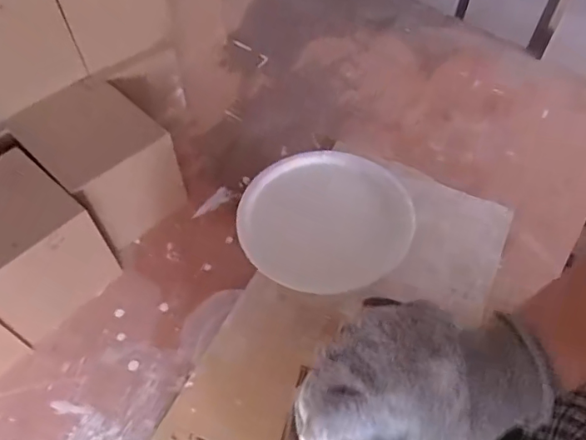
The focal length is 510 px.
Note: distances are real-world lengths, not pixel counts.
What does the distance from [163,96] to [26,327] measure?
0.292 meters

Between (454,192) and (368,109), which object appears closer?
(454,192)

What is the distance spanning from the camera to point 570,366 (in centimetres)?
28.5

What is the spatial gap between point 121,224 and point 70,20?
0.205 meters

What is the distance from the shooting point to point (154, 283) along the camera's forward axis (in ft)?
1.772

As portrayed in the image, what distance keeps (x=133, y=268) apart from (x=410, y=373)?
14.72 inches

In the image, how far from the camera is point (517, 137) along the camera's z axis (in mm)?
637

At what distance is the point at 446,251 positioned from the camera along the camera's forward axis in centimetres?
56.5

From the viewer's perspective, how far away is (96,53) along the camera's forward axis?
545 mm

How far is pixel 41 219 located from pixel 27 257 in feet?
0.112

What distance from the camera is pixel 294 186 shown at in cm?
53.7

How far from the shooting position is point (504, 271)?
0.538 metres

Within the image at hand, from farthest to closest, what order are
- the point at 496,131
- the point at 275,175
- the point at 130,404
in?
the point at 496,131 → the point at 275,175 → the point at 130,404

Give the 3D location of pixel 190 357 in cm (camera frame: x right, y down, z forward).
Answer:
(-9.7, 13.0, 49.0)

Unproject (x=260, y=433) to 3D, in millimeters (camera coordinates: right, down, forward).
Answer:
(-28, 188, 449)

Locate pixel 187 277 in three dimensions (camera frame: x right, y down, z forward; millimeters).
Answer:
(-111, 60, 546)

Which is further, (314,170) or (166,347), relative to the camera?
(314,170)

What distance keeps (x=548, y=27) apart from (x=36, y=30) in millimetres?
685

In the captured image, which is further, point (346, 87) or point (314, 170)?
point (346, 87)

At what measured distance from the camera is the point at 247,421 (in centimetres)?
45.4

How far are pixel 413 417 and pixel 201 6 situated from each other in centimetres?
64.6

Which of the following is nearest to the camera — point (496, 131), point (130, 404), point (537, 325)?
point (537, 325)

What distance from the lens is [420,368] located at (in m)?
0.255
